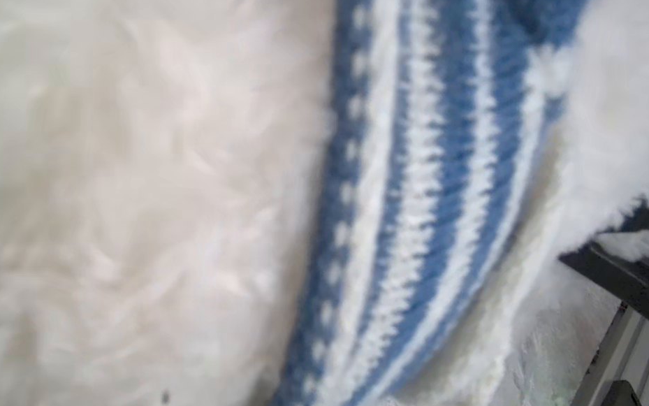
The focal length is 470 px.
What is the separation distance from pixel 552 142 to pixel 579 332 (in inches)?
18.63

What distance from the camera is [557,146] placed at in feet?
0.29

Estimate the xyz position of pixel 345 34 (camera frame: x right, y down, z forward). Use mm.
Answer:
(2, -18, 57)

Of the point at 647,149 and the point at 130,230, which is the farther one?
the point at 647,149

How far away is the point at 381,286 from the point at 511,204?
0.093 feet

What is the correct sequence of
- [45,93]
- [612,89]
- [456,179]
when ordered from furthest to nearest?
1. [612,89]
2. [456,179]
3. [45,93]

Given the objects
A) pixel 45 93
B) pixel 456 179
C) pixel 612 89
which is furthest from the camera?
pixel 612 89

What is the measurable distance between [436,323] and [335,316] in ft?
0.09

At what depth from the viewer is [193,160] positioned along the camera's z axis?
0.05 metres

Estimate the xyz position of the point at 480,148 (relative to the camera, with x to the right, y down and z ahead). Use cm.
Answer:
(2.0, -0.7, 7.1)

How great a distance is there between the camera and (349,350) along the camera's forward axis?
64mm

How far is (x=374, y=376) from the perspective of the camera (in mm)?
74

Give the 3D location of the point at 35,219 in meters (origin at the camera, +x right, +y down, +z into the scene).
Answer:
(-0.032, 0.002, 0.046)

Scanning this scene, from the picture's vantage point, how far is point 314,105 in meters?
0.06

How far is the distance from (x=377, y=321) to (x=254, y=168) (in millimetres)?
27

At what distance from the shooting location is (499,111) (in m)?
0.07

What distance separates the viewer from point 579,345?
49.0 centimetres

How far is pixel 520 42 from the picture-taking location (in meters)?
0.07

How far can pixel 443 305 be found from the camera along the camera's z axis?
79mm

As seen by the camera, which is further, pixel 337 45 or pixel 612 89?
pixel 612 89

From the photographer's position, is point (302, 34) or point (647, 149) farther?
point (647, 149)

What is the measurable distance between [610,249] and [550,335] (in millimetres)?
318
